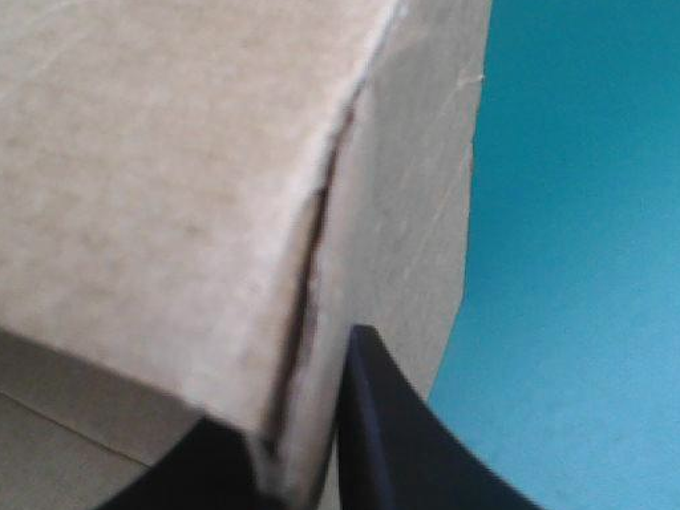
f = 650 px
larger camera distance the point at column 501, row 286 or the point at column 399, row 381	point at column 501, row 286
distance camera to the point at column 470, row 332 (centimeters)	28
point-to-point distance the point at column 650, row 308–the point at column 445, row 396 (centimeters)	9
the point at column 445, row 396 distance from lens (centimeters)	27
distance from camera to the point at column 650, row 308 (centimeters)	28
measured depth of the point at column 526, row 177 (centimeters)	31
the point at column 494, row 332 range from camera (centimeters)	28
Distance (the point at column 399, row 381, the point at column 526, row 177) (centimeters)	23
